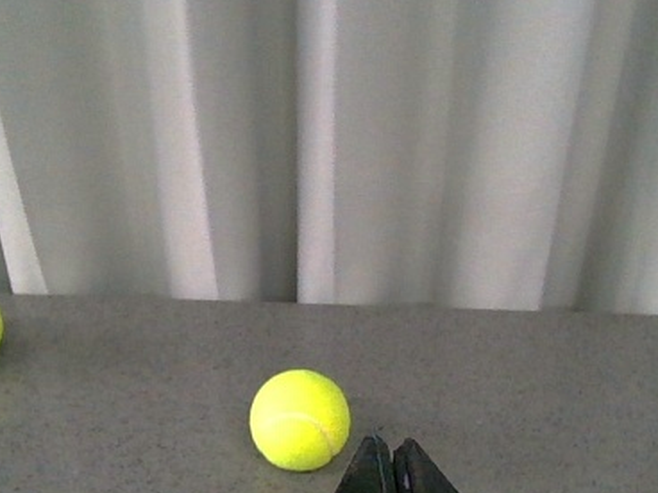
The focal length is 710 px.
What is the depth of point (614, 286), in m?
0.714
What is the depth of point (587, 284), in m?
0.723
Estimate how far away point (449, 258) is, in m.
0.691
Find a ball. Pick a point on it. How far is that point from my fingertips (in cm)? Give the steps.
Where the fingertips would meet: at (371, 457), depth ≈ 10.0 cm
Ball: at (301, 415), depth ≈ 46.5 cm
Forward = object depth - fingertip depth = 46.5 - 10.0 = 36.5 cm
Right of the fingertips ≈ -1.7 cm
Down from the fingertips ≈ 5.4 cm
Total distance = √(forward² + right² + down²) = √(36.5² + (-1.7)² + 5.4²) = 36.9 cm
